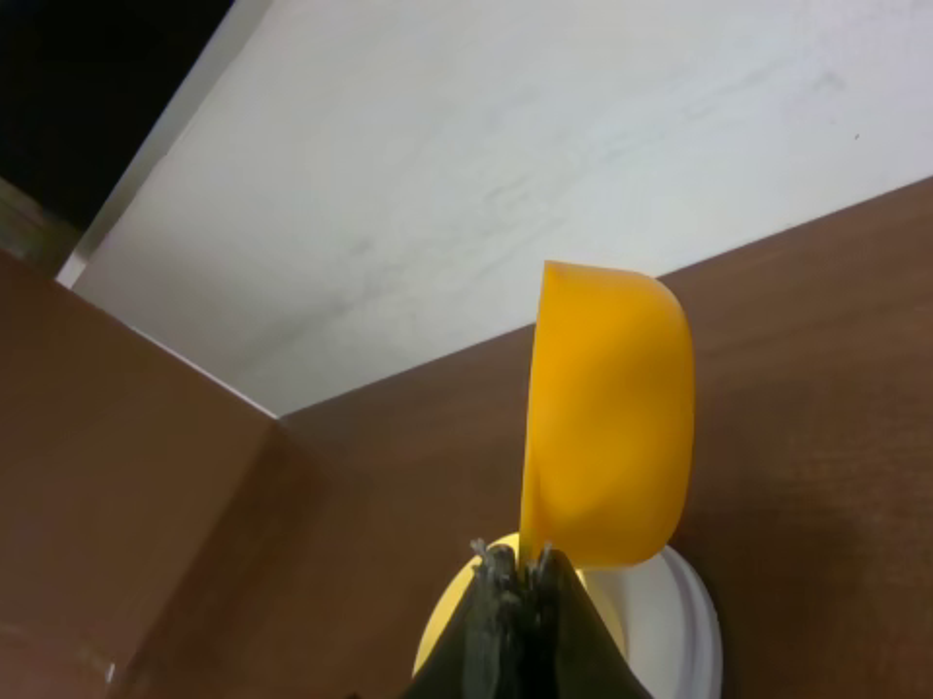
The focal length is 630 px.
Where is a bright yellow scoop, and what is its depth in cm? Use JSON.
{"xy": [611, 400], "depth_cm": 10.7}
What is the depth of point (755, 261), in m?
0.496
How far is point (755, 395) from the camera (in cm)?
41.3
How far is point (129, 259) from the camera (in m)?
0.826
